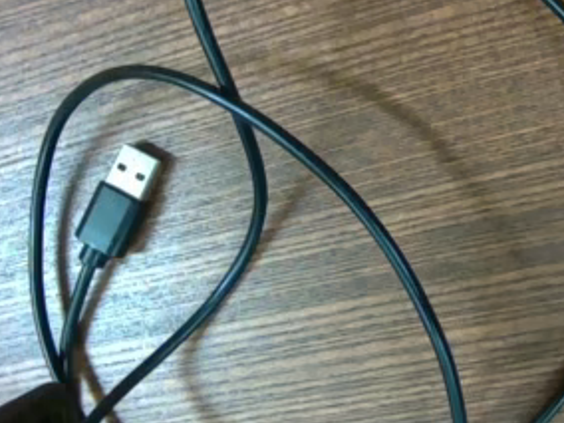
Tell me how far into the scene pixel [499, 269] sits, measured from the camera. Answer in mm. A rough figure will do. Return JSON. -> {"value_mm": 161}
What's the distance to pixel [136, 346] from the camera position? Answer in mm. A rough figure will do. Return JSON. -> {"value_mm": 195}
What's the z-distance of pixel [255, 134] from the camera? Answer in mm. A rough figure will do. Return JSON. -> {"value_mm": 180}
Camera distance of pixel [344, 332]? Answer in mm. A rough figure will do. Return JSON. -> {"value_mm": 175}
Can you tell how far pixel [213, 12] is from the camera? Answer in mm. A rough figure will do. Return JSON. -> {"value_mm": 182}
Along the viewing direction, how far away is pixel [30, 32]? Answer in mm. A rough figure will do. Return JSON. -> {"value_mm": 200}
